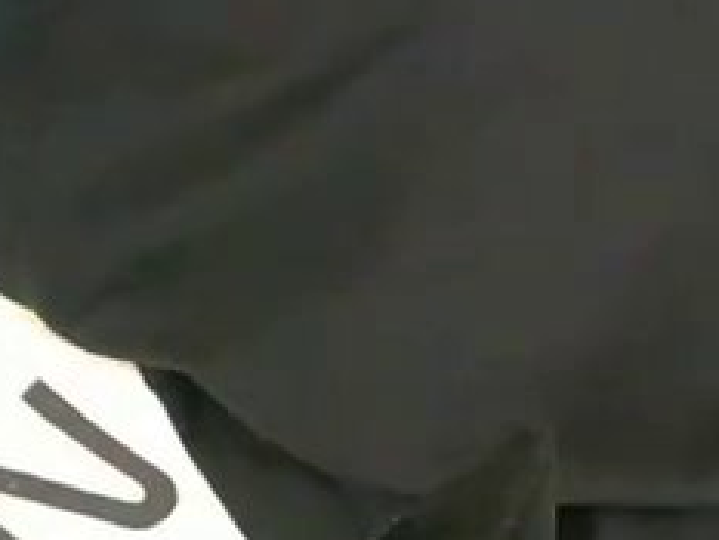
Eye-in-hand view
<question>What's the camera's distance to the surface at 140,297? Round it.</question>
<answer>18 centimeters</answer>
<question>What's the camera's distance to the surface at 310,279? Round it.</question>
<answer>18 centimeters</answer>
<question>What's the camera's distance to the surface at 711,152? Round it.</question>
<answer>18 centimeters</answer>
